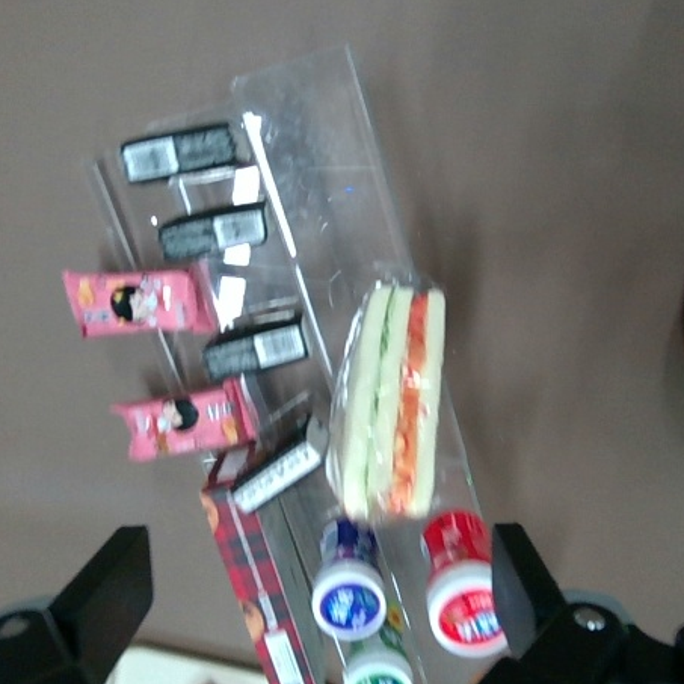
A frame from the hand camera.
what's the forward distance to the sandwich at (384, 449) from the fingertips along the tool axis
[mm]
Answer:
~163 mm.
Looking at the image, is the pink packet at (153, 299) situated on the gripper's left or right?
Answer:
Left.
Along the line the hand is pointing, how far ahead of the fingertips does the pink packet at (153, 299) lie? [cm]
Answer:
~32.4 cm.
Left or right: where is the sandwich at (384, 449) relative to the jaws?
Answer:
Right.
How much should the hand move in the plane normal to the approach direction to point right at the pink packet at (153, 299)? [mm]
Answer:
163 mm left, then 37 mm up.
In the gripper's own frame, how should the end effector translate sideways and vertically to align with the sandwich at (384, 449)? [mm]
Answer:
21 mm right, then 33 mm down.
